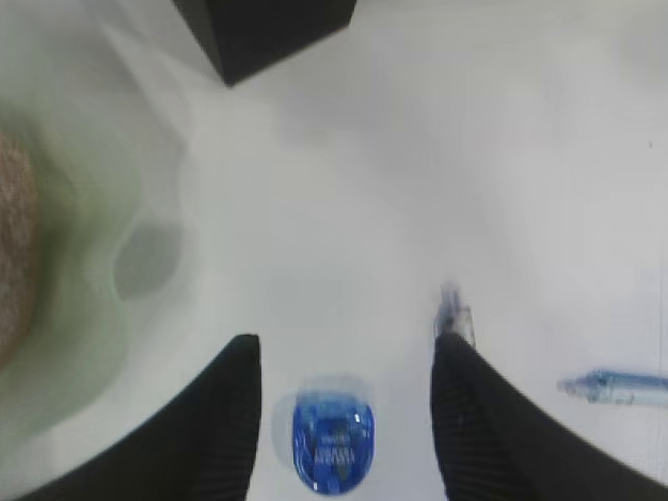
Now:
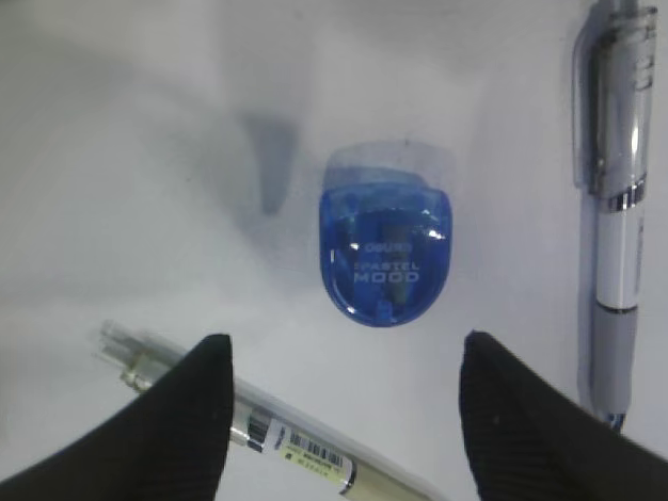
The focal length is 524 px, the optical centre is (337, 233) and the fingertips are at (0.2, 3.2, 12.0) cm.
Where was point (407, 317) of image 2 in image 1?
[348, 489]
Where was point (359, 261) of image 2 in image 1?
[317, 448]
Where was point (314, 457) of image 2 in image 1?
out of view
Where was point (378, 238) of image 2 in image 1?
[329, 433]
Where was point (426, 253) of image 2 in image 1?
[358, 444]
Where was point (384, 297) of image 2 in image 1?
[334, 474]
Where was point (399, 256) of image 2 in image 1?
[342, 444]
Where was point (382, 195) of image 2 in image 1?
[331, 406]
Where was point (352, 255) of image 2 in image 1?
[313, 445]
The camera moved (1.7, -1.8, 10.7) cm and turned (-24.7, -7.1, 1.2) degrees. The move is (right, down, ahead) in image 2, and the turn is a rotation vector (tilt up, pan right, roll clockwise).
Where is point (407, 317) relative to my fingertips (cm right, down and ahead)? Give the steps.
In image 1: (348, 489)
Lens distortion: small
With the camera's turn undone = (348, 489) rotated by (24.7, 7.1, -1.2) degrees = (413, 245)
Disparity in y = 245 - 317 = -72 px
Pixels from centre = 245 - 233 = 12 px
Depth = (focal length * move down - pixels from centre * move ahead) / disparity = (524 * (-1.8) - 12 * 10.7) / (-72) = (-943.2 - 128.4) / (-72) = -1071.6 / (-72) = 14.9 cm
Right of the camera = (x - centre x) * depth / focal length = (407 - 337) * 14.9 / 524 = 2.0 cm
Down from the camera = (y - centre y) * depth / focal length = (317 - 233) * 14.9 / 524 = 2.4 cm
Offset = (right, down, depth) - fingertips = (2.0, 2.4, 14.9) - (0.2, 3.2, 12.0) = (1.8, -0.8, 2.9) cm
Between the fingers? no
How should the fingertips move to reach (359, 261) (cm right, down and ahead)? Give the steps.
In image 1: (317, 448)
Lens distortion: small
With the camera's turn undone = (317, 448) rotated by (24.7, 7.1, -1.2) degrees = (384, 211)
Disparity in y = 211 - 261 = -50 px
Pixels from centre = 211 - 233 = -22 px
Depth = (focal length * move down - pixels from centre * move ahead) / disparity = (524 * (-1.8) - (-22) * 10.7) / (-50) = (-943.2 - (-235.4)) / (-50) = -707.8 / (-50) = 14.2 cm
Right of the camera = (x - centre x) * depth / focal length = (359 - 337) * 14.2 / 524 = 0.6 cm
Down from the camera = (y - centre y) * depth / focal length = (261 - 233) * 14.2 / 524 = 0.8 cm
Offset = (right, down, depth) - fingertips = (0.6, 0.8, 14.2) - (0.2, 3.2, 12.0) = (0.4, -2.4, 2.2) cm
Between the fingers? no
